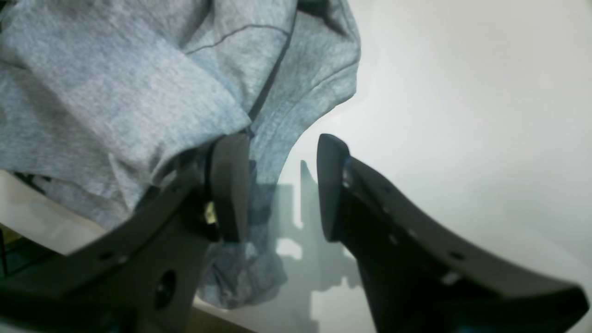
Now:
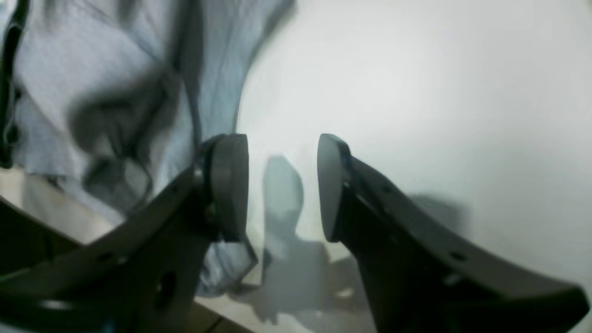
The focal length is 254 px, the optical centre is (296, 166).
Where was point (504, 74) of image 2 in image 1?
[468, 189]
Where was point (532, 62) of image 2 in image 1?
[482, 186]
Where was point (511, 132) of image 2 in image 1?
[463, 222]
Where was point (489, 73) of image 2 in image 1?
[462, 186]
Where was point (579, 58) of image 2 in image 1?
[502, 190]
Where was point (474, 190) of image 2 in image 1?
hidden
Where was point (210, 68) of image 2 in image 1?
[271, 118]
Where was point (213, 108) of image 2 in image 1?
[265, 152]
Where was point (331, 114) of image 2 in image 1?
hidden
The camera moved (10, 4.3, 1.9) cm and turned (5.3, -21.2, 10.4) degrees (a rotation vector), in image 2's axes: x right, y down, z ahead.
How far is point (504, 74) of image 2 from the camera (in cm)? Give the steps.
Same point in image 1: (468, 189)
Lens distortion: small
Corrected for the turn = (468, 189) rotated by (-5.3, 21.2, -10.4) degrees = (671, 171)
Shift in x = 671 − 504 = 167 px
Pixels from centre = 671 − 296 = 375 px
Depth = (focal length × move right − pixels from centre × move ahead) ÷ shift = (254 × 10 − 375 × 1.9) ÷ 167 = (2540 − 712.5) ÷ 167 = 1827.5 ÷ 167 = 10.9 cm
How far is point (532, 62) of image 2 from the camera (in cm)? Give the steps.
Same point in image 1: (482, 186)
Lens distortion: small
Corrected for the turn = (482, 186) rotated by (-5.3, 21.2, -10.4) degrees = (699, 163)
Shift in x = 699 − 532 = 167 px
Pixels from centre = 699 − 296 = 403 px
Depth = (focal length × move right − pixels from centre × move ahead) ÷ shift = (254 × 10 − 403 × 1.9) ÷ 167 = (2540 − 765.7) ÷ 167 = 1774.3 ÷ 167 = 10.6 cm
